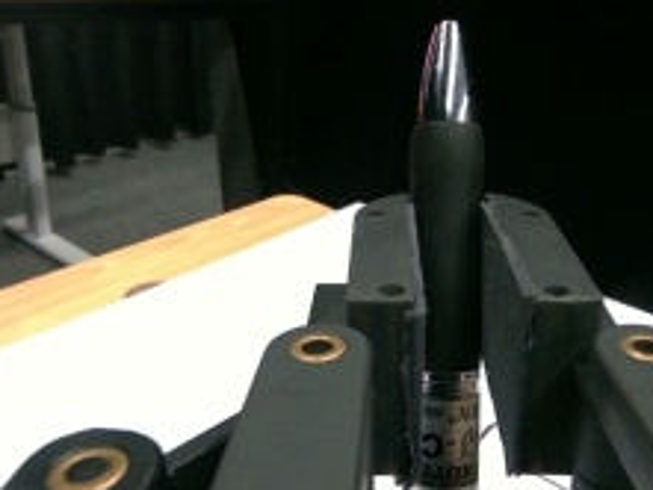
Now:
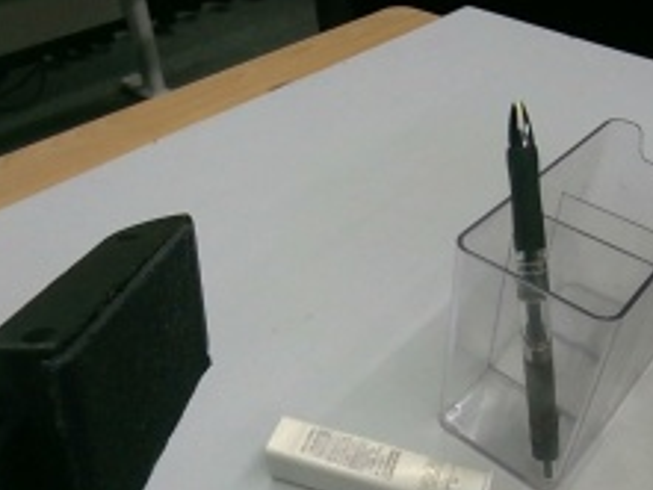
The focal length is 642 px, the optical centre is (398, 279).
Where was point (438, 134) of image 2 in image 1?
hidden
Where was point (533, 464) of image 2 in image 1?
out of view
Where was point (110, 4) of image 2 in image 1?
[1, 148]
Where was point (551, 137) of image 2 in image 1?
hidden
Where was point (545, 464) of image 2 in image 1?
out of view
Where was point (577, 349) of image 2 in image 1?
out of view
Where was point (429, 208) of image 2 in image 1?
hidden
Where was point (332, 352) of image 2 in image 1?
out of view
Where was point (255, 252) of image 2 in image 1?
out of view
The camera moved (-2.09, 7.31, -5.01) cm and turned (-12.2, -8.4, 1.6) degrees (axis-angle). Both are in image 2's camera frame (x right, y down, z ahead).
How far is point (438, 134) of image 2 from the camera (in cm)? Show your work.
In image 1: hidden, so can't triangulate
Depth ≈ 48.7 cm
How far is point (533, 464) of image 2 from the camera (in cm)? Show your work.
In image 1: out of view, so can't triangulate
Depth ≈ 25.4 cm
